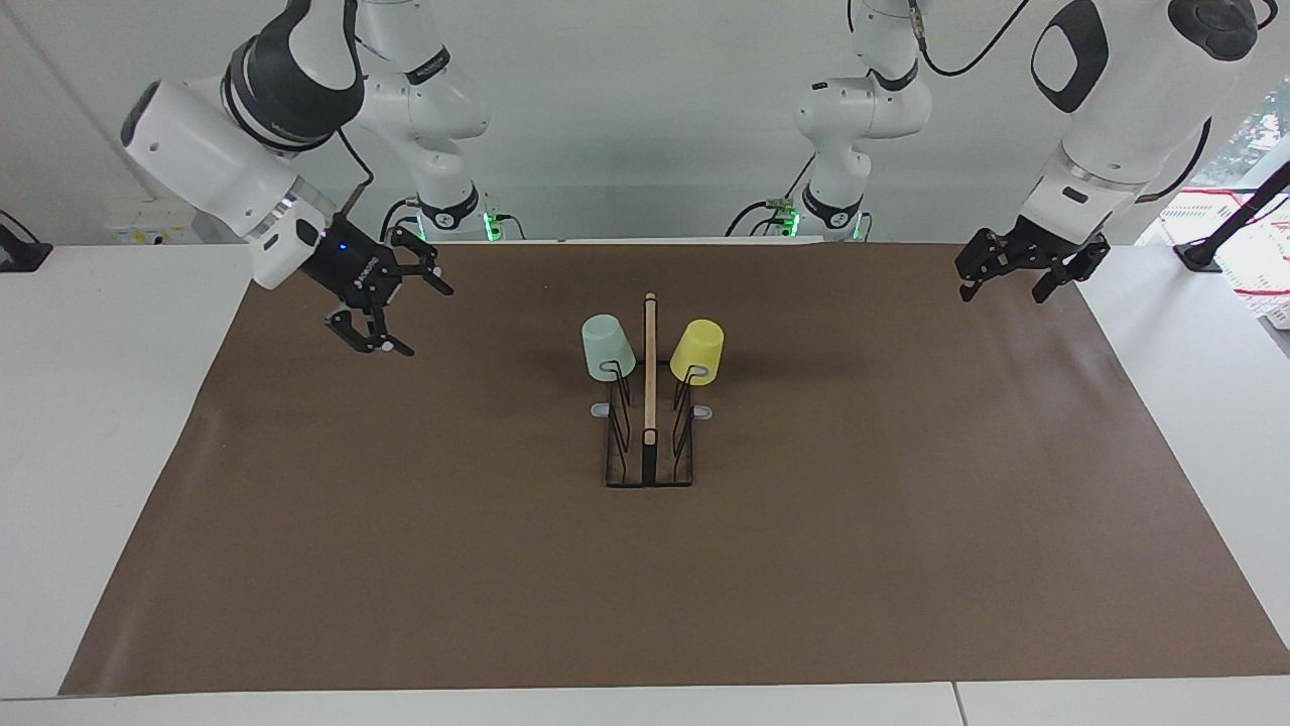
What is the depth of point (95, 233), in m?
1.896
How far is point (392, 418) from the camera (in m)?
1.002
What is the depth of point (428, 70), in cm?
103.6
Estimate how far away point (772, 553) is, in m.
0.887
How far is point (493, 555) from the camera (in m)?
0.877
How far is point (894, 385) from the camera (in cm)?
105.3
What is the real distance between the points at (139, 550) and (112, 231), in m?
1.493
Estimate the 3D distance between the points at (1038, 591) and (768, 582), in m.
0.375
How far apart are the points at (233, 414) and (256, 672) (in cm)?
40.9
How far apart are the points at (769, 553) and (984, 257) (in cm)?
48.0
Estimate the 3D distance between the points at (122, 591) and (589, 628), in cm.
63.4
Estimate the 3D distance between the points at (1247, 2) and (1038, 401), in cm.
64.0
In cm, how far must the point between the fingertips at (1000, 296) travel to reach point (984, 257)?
10.4
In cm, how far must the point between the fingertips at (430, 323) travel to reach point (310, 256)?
19.2
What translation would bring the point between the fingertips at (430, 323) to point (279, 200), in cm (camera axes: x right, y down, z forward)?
-9.3, -11.1, -16.4
